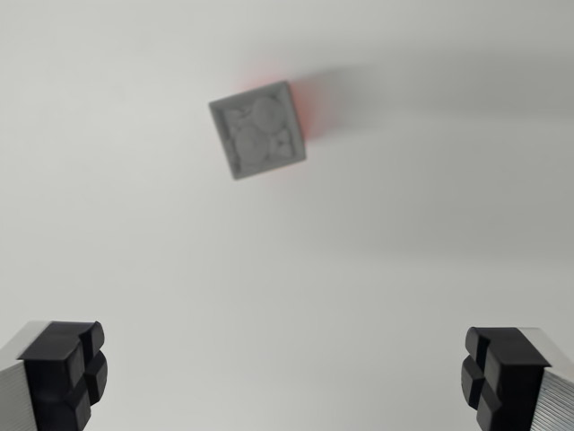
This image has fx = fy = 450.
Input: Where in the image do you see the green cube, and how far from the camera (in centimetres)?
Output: I can't spot any green cube.
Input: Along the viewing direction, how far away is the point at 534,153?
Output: 41.4 centimeters
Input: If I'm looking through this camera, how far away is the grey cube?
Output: 31.2 centimeters
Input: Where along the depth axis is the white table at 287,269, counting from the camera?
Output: 45.3 centimeters
